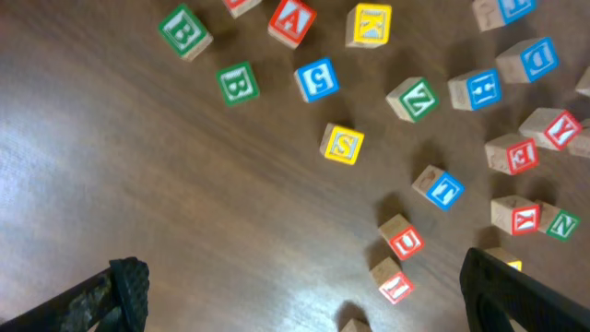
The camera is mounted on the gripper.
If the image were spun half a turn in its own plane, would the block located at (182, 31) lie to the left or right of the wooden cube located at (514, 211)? right
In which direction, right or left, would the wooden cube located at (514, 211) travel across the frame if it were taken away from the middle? right
